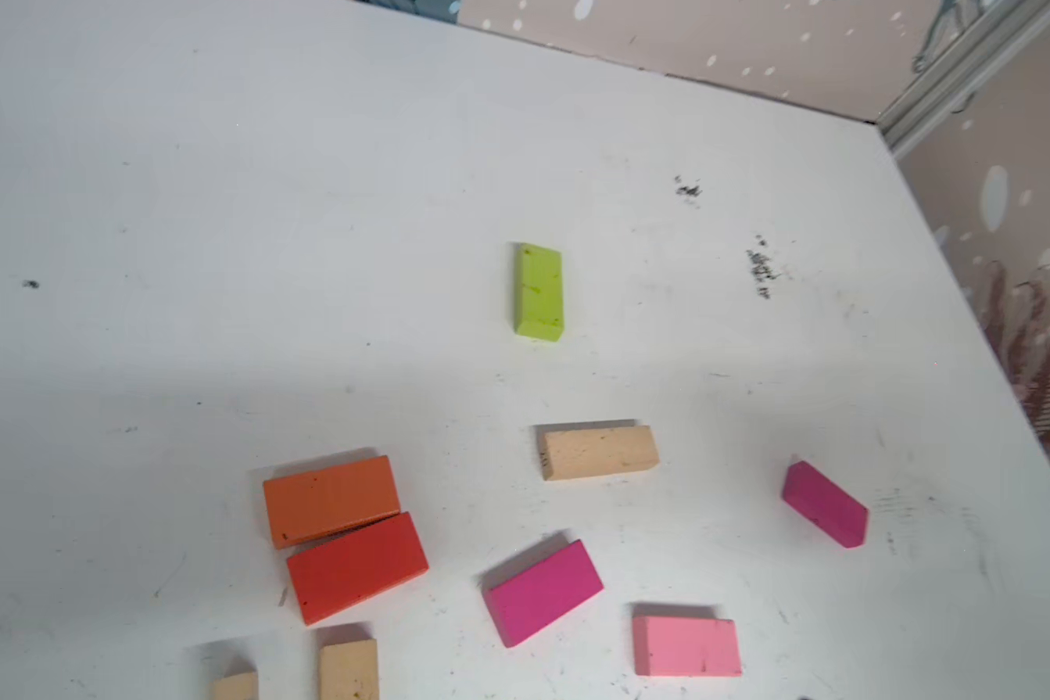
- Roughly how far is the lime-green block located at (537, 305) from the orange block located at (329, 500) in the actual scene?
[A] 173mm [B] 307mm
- A
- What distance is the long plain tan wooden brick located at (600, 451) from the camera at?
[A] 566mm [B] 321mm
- B
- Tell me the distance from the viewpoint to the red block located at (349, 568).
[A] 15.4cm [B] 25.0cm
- B
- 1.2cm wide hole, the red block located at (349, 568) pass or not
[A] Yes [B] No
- B
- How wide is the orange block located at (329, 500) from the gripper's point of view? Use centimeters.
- 3.0cm
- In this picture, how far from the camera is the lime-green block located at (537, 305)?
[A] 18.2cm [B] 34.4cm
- B
